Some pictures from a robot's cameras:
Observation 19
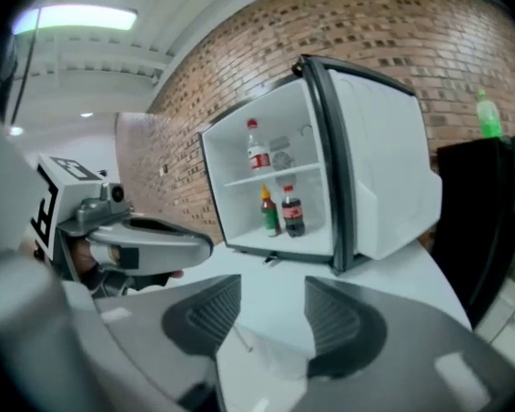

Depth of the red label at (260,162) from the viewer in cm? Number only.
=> 39.8
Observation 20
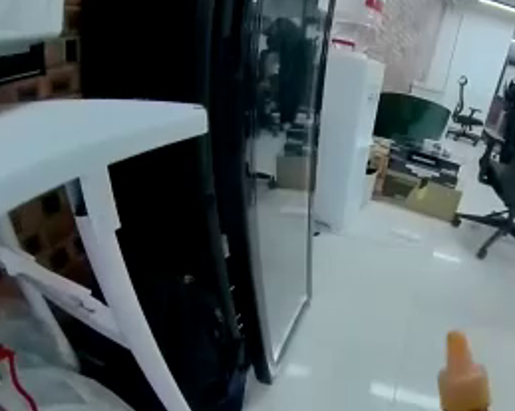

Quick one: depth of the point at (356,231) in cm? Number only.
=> 151.7
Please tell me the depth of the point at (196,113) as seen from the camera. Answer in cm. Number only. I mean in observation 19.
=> 101.1
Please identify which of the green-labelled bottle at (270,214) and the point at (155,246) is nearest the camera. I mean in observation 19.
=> point at (155,246)
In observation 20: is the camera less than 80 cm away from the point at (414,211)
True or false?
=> False
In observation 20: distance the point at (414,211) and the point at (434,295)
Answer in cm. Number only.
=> 83.4
